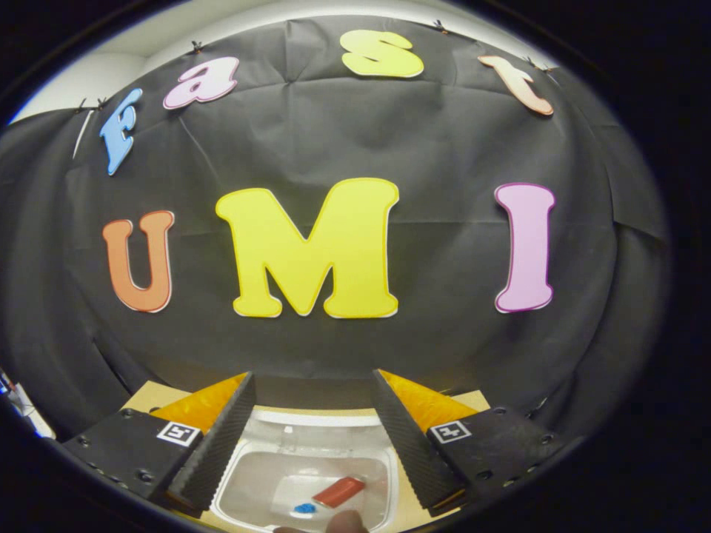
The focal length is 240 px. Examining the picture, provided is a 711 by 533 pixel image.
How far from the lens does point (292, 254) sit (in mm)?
431

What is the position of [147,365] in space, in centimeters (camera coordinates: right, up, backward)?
(-65.8, -36.9, -47.4)

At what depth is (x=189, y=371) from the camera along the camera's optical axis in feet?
1.573

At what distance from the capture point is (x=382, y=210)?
417mm

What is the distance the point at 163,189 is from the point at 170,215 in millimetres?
87

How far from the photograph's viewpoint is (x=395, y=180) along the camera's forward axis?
1.338ft

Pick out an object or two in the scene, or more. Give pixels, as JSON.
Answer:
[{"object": "bin", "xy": [381, 480]}, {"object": "red pop can", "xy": [338, 491]}, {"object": "lid", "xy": [319, 426]}]

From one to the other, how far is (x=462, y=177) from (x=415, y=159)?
100 millimetres

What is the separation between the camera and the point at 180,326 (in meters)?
0.453

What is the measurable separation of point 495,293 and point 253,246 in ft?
1.645

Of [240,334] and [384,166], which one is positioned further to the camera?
[240,334]

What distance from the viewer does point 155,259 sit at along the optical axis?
16.70 inches

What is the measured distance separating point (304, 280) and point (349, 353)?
0.202m

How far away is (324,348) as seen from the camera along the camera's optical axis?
472mm

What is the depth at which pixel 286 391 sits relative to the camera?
49.4 cm

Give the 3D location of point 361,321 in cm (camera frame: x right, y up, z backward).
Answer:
(1.3, -12.4, -46.0)
